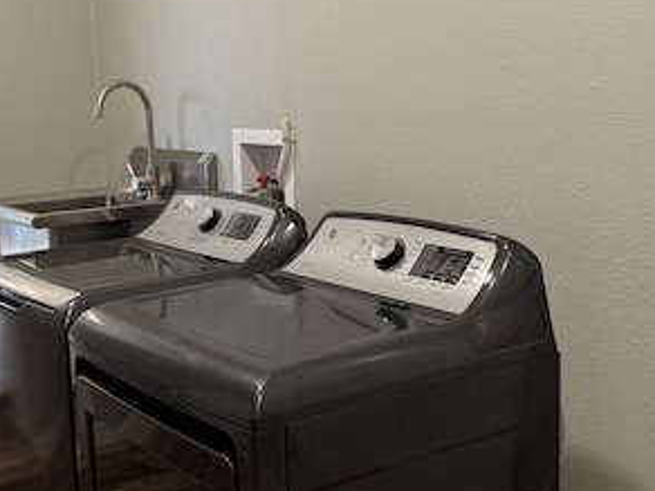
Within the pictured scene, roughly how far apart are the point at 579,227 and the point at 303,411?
761 millimetres

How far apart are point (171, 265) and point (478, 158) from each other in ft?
2.29

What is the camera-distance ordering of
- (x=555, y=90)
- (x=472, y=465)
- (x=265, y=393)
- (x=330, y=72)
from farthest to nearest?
(x=330, y=72)
(x=555, y=90)
(x=472, y=465)
(x=265, y=393)

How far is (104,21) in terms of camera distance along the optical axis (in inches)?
133

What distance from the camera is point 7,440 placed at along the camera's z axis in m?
2.20

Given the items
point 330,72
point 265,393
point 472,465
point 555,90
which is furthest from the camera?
point 330,72

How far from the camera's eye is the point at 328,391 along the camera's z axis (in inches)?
55.6

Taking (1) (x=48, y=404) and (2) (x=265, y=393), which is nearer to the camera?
(2) (x=265, y=393)

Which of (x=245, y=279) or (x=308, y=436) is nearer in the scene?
(x=308, y=436)

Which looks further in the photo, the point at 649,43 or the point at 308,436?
the point at 649,43

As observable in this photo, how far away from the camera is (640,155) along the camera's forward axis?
1.78 meters

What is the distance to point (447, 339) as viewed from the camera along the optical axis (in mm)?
1565

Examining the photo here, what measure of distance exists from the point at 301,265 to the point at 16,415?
2.36 ft

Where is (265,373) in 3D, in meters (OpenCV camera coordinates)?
(-0.09, 0.18, 1.39)

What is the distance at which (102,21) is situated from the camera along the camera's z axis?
11.1ft

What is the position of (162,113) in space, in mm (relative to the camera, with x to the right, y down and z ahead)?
(-527, -422, 3155)

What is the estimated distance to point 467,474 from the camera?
5.27ft

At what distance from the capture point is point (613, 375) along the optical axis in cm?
189

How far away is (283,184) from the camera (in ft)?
8.63

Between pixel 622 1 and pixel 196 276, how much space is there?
0.94 m

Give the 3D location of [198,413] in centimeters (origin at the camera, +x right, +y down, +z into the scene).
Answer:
(-19, 25, 146)

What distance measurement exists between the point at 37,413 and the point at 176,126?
1.30m

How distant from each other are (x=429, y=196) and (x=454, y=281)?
19.8 inches
